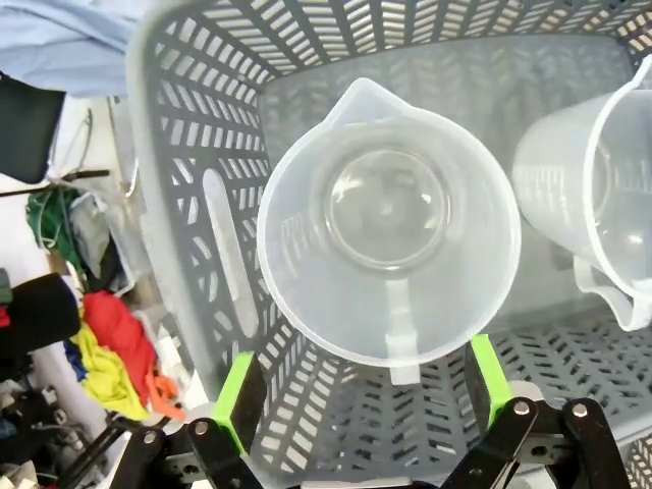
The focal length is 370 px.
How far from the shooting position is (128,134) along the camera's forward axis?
1206 mm

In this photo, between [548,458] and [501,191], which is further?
[501,191]

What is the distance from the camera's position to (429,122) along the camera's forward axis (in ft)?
0.39

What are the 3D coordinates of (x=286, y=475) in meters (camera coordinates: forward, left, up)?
(0.155, 0.020, -0.109)

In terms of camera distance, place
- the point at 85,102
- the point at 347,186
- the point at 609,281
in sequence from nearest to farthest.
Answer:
the point at 609,281 < the point at 347,186 < the point at 85,102

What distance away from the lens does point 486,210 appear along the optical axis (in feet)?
0.49

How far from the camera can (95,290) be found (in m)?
1.18

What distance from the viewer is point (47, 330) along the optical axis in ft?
2.96

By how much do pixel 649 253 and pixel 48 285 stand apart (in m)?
1.36

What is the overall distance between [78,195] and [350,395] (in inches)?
53.62

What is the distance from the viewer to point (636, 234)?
16.8cm

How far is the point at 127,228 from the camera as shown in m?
1.21

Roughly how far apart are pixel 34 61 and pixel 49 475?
2.19m

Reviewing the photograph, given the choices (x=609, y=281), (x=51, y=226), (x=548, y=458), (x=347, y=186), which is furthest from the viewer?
(x=51, y=226)

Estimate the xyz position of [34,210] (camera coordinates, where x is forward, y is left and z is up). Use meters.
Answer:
(1.092, 1.129, 0.154)

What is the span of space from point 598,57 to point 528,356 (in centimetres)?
21.7

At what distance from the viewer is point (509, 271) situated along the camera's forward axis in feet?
0.40

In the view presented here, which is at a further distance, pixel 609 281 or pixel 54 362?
pixel 54 362

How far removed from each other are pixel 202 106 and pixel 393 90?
121 mm

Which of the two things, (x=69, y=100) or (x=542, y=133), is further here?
(x=69, y=100)

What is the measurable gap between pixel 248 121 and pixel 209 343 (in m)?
0.14

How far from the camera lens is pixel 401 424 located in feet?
0.59

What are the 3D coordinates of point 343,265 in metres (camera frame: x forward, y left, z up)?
(0.225, -0.009, -0.009)
